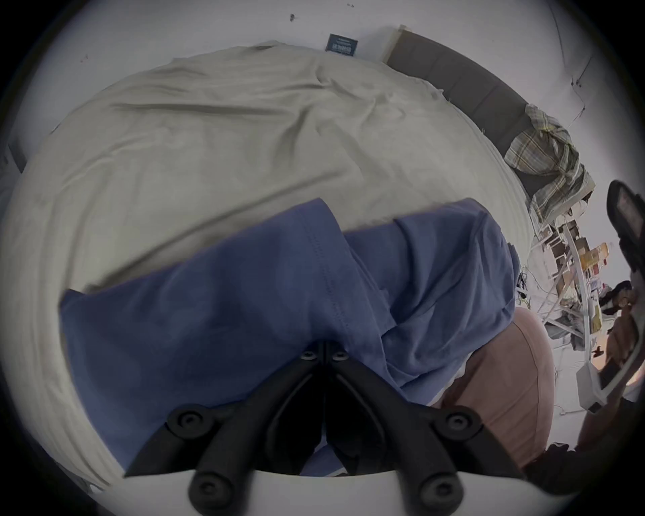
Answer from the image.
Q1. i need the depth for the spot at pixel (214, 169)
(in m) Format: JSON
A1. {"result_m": 0.135}

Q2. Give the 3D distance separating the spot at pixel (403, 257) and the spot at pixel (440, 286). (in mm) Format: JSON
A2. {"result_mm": 40}

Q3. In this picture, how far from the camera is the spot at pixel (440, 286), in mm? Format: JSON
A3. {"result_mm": 128}

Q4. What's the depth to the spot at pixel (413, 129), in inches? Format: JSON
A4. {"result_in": 11.0}

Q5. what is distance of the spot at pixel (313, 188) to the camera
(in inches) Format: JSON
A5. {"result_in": 6.1}

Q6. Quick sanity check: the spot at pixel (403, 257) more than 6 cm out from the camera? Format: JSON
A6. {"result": true}

